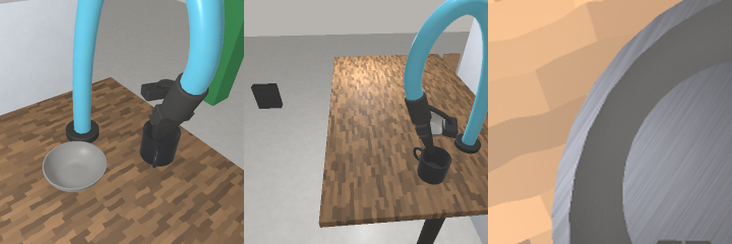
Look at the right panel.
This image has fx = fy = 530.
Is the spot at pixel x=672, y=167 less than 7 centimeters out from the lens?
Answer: No.
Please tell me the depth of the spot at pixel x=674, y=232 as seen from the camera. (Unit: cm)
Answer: The spot at pixel x=674, y=232 sits about 16.4 centimeters away.
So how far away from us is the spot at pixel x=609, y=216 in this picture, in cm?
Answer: I'd say 13.8 centimeters.
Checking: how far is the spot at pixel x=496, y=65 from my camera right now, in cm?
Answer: Roughly 17.9 centimeters from the viewpoint.
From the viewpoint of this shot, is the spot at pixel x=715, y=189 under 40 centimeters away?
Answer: Yes.
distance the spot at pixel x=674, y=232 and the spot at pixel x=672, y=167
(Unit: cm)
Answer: Straight line: 2.1 centimeters.
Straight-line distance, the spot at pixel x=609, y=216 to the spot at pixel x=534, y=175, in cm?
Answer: About 4.5 centimeters, straight-line.
